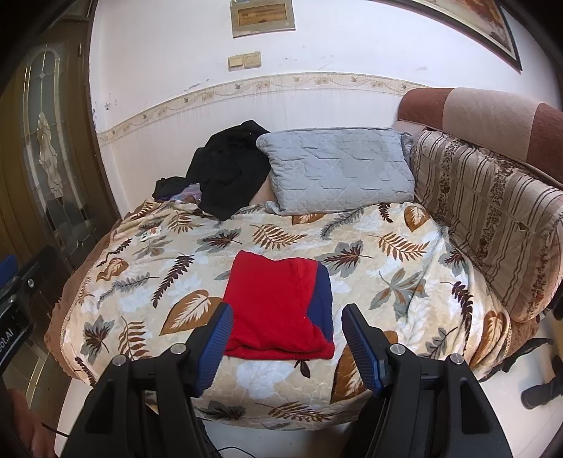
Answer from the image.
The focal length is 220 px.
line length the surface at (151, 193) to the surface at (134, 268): 868 millimeters
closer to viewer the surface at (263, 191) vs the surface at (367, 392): The surface at (367, 392)
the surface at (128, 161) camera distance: 1064 millimeters
